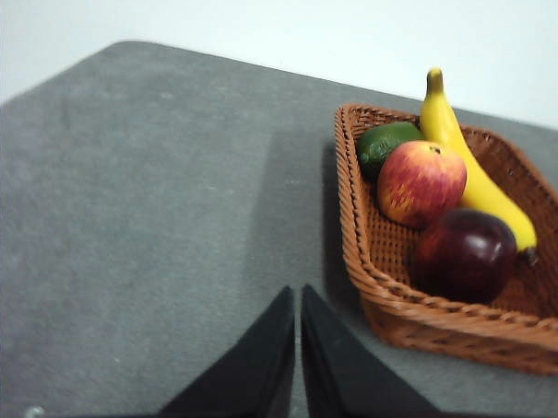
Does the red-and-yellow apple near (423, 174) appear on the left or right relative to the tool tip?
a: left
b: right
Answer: b
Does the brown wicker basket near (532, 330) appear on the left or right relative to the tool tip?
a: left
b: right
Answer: b
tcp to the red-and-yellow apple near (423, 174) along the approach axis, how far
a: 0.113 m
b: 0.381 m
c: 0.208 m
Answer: c
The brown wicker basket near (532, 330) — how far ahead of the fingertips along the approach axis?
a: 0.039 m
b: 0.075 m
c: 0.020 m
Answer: b
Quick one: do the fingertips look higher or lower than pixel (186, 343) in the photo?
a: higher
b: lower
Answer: a
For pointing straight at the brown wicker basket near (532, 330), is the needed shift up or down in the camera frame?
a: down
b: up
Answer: a
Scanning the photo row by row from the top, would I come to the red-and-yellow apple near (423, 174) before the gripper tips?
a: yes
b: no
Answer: a
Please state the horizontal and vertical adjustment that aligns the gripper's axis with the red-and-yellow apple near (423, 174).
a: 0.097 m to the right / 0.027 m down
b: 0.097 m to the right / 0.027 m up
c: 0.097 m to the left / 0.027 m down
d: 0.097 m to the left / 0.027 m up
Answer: a
